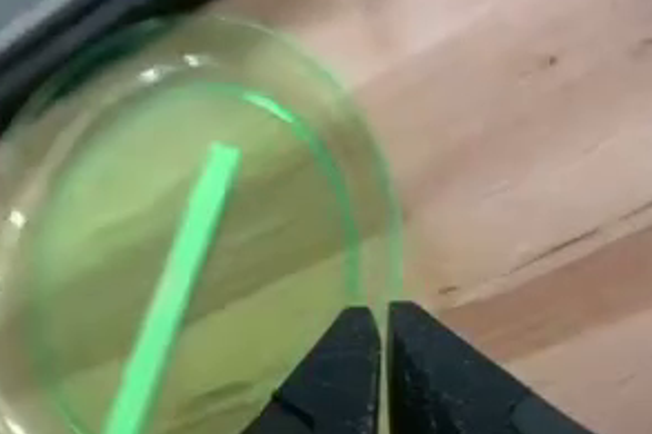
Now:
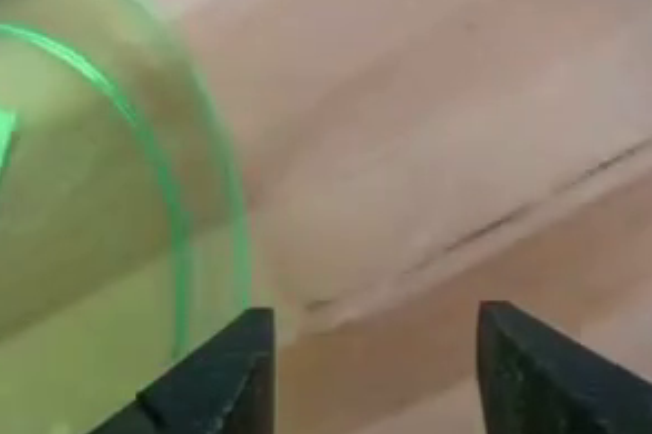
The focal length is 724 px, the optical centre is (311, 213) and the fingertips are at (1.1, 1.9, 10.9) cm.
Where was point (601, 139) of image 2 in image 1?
out of view
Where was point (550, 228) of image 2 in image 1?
[615, 245]
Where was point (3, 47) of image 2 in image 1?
[233, 104]
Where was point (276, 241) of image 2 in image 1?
[420, 245]
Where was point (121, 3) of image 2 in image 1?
[316, 76]
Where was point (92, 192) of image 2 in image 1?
[291, 206]
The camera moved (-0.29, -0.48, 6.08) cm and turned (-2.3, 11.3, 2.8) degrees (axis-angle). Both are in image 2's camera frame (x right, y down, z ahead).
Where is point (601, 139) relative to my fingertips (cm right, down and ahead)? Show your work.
Same point in image 1: out of view, so can't triangulate
Depth by eye ~ 12.1 cm
Right of the camera = (x - centre x) * depth / focal length = (601 - 311) * 12.1 / 724 = 4.8 cm
Down from the camera = (y - centre y) * depth / focal length = (139 - 213) * 12.1 / 724 = -1.2 cm
From the fingertips = (right, down, depth) - fingertips = (4.8, -1.2, 12.1) - (1.1, 1.9, 10.9) = (3.7, -3.1, 1.2) cm
Between the fingers? no
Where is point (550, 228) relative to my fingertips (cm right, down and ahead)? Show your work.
Same point in image 1: (615, 245)
Lens distortion: small
Corrected for the turn = (615, 245) rotated by (2.3, -11.3, -2.8) degrees = (458, 204)
Disparity in x = 458 - 550 = -92 px
Pixels from centre = 458 - 311 = 147 px
Depth = (focal length * move right - pixels from centre * move ahead) / disparity = (724 * (-0.29) - 147 * 6.08) / (-92) = (-209.96 - 893.76) / (-92) = -1103.72 / (-92) = 12.0 cm
Right of the camera = (x - centre x) * depth / focal length = (550 - 311) * 12.0 / 724 = 4.0 cm
Down from the camera = (y - centre y) * depth / focal length = (228 - 213) * 12.0 / 724 = 0.2 cm
From the fingertips = (right, down, depth) - fingertips = (4.0, 0.2, 12.0) - (1.1, 1.9, 10.9) = (2.9, -1.7, 1.1) cm
Between the fingers? no
